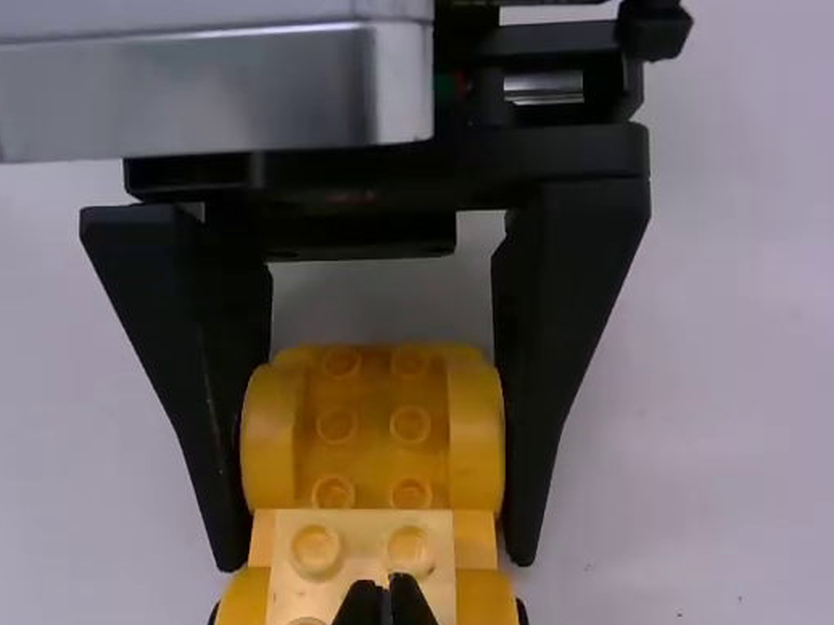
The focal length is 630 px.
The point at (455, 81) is 8.2 cm above the table.
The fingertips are 4.9 cm off the table.
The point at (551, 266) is 6.5 cm above the table.
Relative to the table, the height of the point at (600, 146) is 7.9 cm.
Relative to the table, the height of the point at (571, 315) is 5.8 cm.
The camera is 14.8 cm above the table.
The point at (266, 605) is 3.6 cm above the table.
